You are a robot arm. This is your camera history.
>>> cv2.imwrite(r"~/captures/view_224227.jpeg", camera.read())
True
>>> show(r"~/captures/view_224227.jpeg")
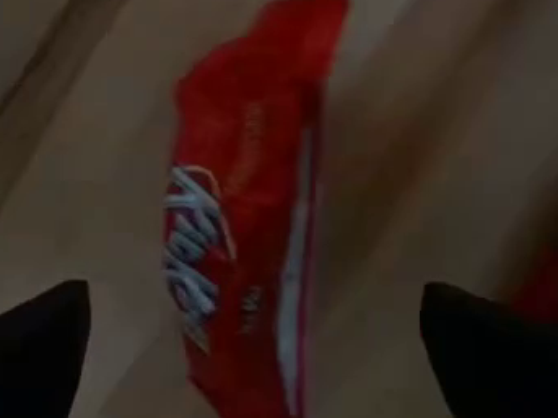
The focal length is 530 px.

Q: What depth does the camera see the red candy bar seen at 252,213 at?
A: 9.0 centimetres
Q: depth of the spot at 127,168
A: 10.8 centimetres
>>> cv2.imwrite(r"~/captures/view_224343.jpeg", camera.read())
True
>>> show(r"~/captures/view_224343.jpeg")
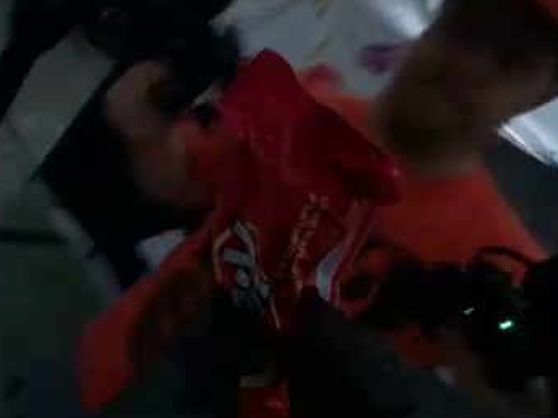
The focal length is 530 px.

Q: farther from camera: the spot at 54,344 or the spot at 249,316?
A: the spot at 54,344
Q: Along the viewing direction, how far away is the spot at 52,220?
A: 260.8 centimetres
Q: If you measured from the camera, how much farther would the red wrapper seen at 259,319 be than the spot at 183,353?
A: 2.3 centimetres
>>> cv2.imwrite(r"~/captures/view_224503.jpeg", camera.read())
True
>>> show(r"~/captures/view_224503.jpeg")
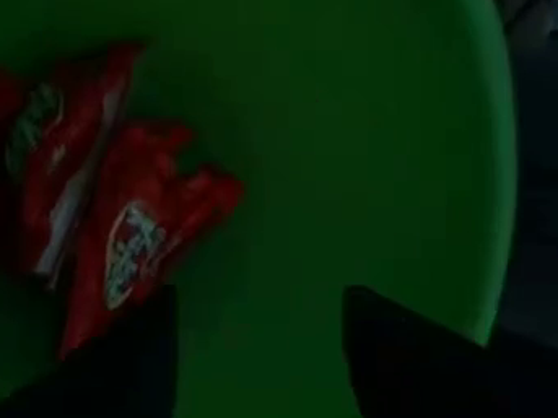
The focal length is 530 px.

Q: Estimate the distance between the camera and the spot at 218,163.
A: 19.7 centimetres
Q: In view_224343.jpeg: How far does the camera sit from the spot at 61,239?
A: 253.0 centimetres
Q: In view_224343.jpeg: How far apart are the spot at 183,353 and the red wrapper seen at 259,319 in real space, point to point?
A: 2.5 centimetres
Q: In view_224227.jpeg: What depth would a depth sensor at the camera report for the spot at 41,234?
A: 10.9 centimetres
